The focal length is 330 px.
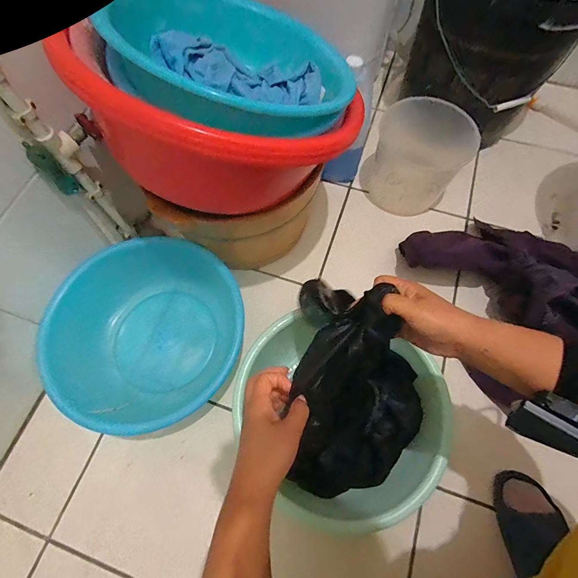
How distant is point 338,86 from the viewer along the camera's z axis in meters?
0.523

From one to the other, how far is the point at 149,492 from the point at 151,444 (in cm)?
8.5

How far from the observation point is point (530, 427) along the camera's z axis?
12.25 inches

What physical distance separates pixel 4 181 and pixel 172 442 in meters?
0.519

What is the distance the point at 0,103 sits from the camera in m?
0.450

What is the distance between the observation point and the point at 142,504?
618 mm

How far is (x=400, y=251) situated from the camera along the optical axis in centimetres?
77.5

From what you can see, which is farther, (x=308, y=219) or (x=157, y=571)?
(x=308, y=219)

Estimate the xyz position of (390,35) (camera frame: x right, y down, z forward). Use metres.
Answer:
(0.292, -0.727, 0.940)

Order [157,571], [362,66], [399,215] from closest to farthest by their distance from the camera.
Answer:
[157,571]
[362,66]
[399,215]

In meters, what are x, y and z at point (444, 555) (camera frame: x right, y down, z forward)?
(0.277, 0.475, 0.584)

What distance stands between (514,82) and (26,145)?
94.5cm

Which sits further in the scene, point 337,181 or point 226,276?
point 337,181

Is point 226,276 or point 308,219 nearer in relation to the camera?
point 226,276

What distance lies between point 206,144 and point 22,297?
469 millimetres

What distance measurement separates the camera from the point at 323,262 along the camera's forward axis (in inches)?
31.88

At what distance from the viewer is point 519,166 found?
99.9 centimetres

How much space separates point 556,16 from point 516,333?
0.631 meters

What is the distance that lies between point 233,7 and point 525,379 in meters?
0.688

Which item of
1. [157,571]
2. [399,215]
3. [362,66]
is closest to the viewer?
[157,571]

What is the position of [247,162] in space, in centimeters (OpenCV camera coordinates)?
(-4.7, -14.6, 37.8)

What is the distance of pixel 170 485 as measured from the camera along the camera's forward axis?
0.624m

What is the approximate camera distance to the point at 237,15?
1.821 feet
